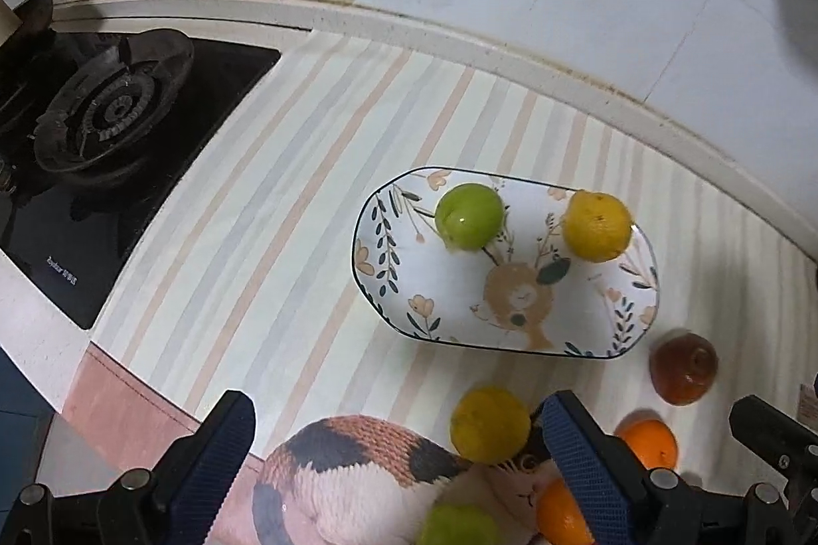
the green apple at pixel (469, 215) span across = 2.2 in
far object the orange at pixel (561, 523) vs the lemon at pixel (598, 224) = The lemon
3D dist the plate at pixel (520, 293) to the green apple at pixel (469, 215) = 3.2 in
